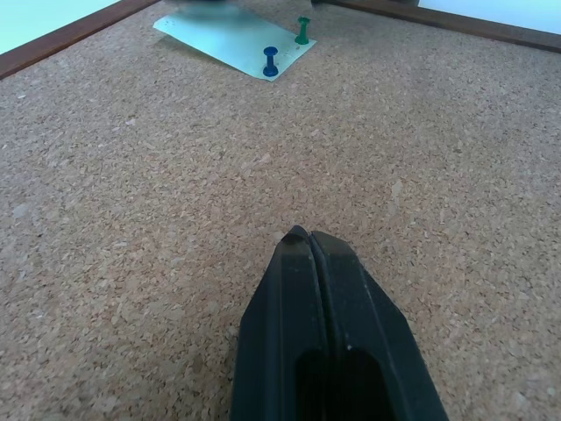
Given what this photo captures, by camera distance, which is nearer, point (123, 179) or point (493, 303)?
point (493, 303)

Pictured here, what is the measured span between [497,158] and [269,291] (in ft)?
0.374

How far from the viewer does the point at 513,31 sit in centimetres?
19.9

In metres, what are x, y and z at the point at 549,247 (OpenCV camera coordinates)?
(0.086, 0.011, 0.109)

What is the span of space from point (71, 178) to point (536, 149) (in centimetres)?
18.0

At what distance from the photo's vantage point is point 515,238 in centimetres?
11.1

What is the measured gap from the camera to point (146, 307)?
0.095 metres

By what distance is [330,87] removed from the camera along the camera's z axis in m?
0.164

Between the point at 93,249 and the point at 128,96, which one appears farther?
the point at 128,96

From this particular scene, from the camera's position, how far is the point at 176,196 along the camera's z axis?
0.120 meters

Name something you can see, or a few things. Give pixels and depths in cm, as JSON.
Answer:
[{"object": "pale green note", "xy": [230, 36], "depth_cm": 19.5}, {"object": "blue pushpin", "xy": [271, 61], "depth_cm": 16.8}]

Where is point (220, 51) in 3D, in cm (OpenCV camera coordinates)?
(-3.2, -8.7, 18.4)

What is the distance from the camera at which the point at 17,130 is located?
142 millimetres

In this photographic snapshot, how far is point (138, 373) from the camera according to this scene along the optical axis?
0.278 ft

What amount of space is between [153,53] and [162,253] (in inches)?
5.05

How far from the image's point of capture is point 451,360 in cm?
8.8

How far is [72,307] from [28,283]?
0.055ft

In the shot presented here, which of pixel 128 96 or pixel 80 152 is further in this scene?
pixel 128 96
